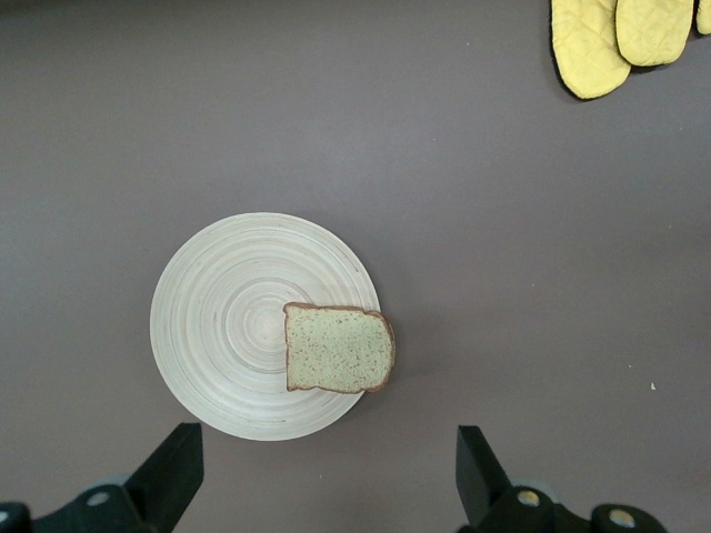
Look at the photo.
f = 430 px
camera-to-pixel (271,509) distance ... 0.619m
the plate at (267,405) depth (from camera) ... 0.579m
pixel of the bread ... (337,349)
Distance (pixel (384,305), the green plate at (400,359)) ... Not found
